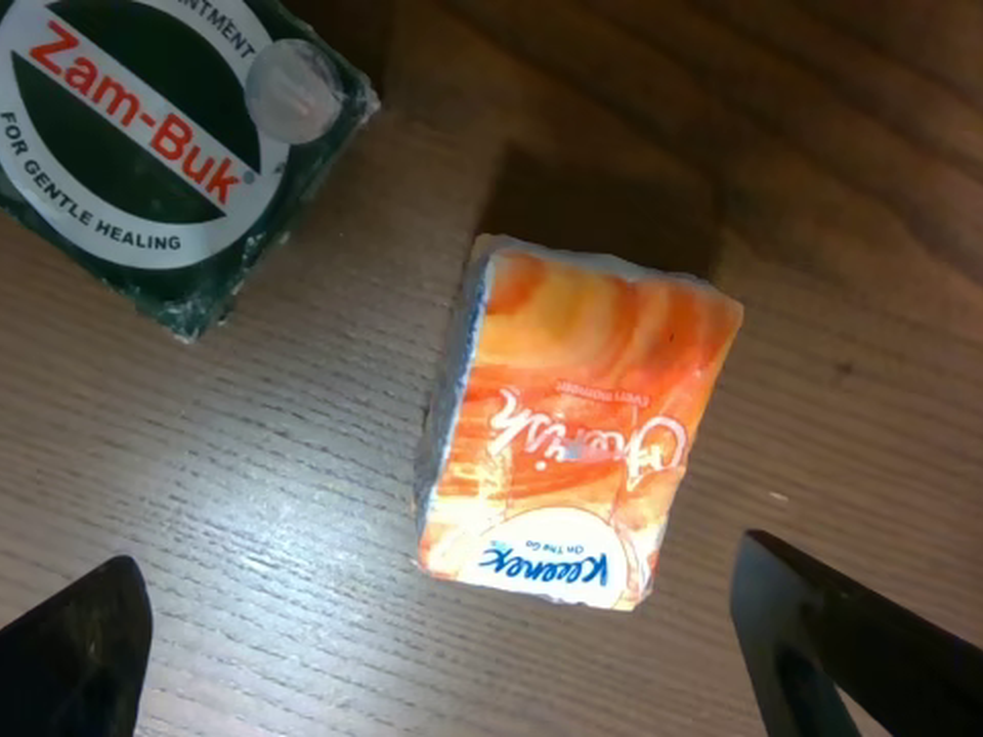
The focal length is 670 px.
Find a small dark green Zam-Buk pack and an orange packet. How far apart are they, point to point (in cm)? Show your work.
Small dark green Zam-Buk pack: at (146, 119), depth ≈ 12.2 cm
Orange packet: at (590, 338), depth ≈ 12.7 cm
Difference in the image plane ≈ 9.2 cm
Depth difference = 12.7 - 12.2 = 0.5 cm
Total distance = sqrt(difference in the image plane^2 + depth difference^2) = sqrt(9.2^2 + 0.5^2) = 9.2 cm
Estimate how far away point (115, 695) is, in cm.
8.6
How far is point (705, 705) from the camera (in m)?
0.185
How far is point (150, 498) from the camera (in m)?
0.170
